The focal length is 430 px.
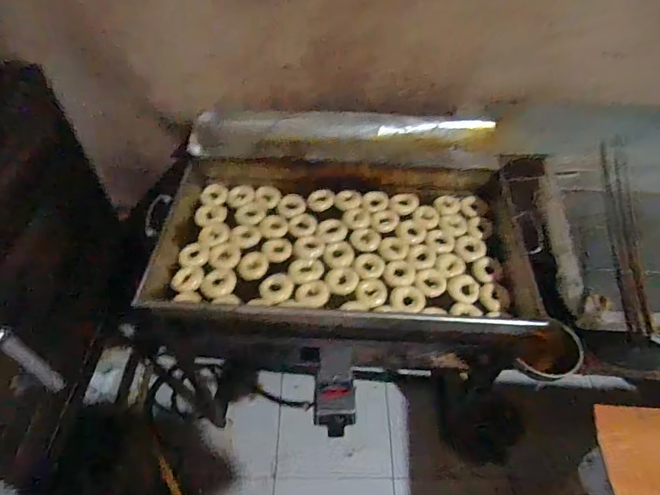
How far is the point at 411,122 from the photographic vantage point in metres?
1.19

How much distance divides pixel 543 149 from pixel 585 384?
61.4 centimetres

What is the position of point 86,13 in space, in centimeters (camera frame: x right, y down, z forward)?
(-54.9, -52.8, 96.5)

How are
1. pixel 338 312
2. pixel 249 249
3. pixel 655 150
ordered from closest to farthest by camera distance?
pixel 338 312 → pixel 249 249 → pixel 655 150

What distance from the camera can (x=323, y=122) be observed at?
4.019 ft

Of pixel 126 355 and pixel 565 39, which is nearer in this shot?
pixel 565 39

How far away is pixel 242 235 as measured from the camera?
1.10 meters

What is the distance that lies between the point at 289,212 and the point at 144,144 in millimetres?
440

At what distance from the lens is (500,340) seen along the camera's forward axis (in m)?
1.21

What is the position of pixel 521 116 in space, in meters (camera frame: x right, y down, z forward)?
(0.499, -0.342, 1.117)

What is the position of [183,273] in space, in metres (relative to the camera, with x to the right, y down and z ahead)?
(-0.352, 0.061, 1.032)

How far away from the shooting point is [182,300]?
0.96 m

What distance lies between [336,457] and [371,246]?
0.84m

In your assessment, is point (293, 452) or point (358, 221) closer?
point (358, 221)

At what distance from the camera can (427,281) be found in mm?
1015

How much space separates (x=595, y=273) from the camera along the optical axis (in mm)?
1022

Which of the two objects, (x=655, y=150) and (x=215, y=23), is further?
(x=655, y=150)

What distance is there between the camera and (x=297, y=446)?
4.885ft

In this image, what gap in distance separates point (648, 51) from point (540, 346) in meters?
0.87

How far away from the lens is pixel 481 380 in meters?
1.28

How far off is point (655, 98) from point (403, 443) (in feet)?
4.36

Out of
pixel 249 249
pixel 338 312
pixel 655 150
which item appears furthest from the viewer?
pixel 655 150

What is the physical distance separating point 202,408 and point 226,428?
113mm
